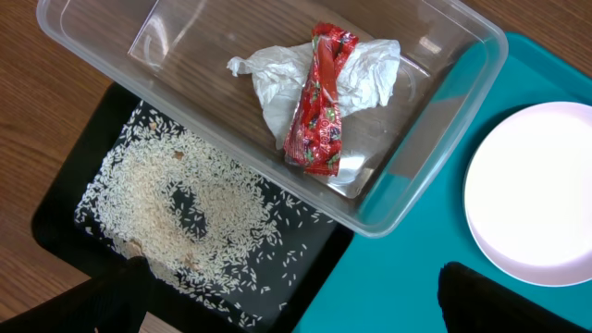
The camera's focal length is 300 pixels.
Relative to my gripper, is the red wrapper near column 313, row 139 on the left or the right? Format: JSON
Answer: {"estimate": "right"}
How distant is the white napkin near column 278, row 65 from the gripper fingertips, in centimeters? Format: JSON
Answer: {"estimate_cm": 20.6}
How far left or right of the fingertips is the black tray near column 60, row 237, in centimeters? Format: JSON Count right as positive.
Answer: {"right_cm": -24.4}
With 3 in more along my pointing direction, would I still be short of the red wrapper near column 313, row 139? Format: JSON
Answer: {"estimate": true}
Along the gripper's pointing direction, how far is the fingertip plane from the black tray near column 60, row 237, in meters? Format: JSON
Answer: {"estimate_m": 0.172}
